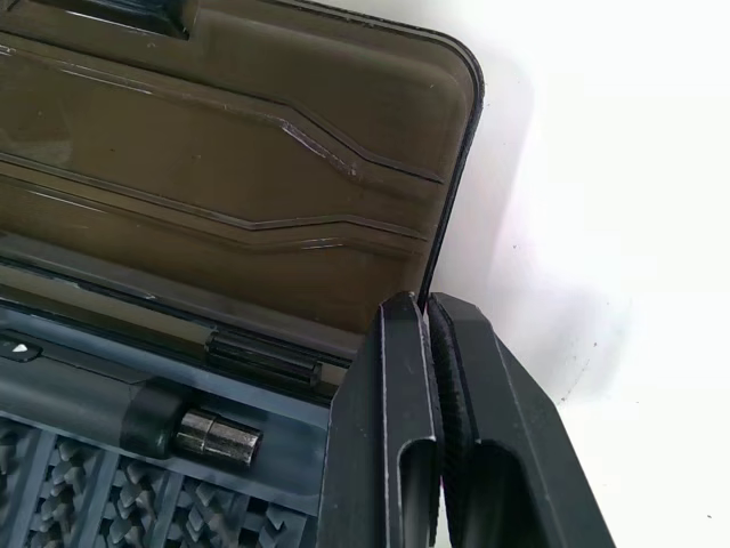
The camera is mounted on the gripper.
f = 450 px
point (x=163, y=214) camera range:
11.4cm
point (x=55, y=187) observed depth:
11.6cm
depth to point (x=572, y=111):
11.4cm
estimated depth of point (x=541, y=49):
11.4cm
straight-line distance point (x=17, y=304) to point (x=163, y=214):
4.2cm
